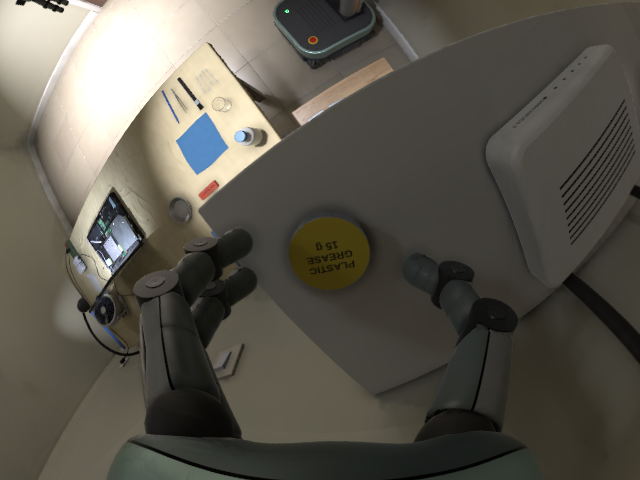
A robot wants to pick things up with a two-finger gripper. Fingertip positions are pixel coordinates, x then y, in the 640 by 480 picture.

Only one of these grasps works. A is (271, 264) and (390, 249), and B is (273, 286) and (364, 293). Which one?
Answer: A

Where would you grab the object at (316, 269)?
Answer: [[273, 246], [383, 247]]

